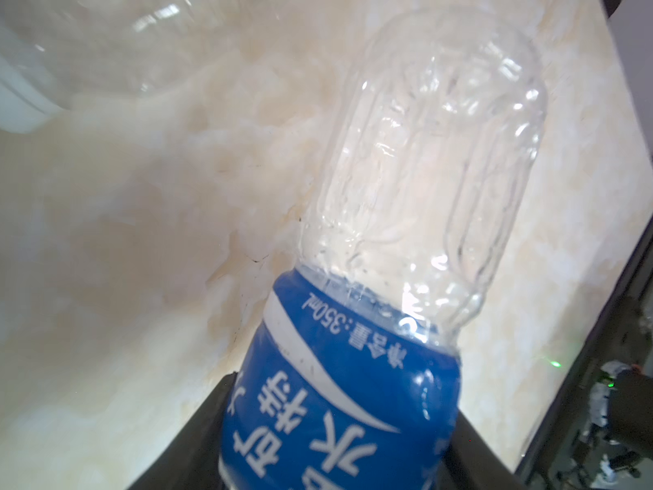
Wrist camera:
What is the distance between the camera and point (195, 194), in inches? Round it.
=> 5 in
Depth to point (578, 82), please. (in inches) Round it.
=> 10 in
Between point (638, 48) and point (138, 434), what's the distance, in inches? Round it.
=> 23 in
I need to know: is point (138, 434) over 10 in from the camera? Write 1 for yes and 0 for no.
=> 0
how far between point (578, 82) and point (32, 150)
(in inches) Round it.
=> 16 in
Let me know the depth of point (638, 48). (in inches) Round it.
=> 13 in
Can you tell if point (362, 30) is closer to the camera than point (32, 150)? Write 1 for yes and 0 for no.
=> 0
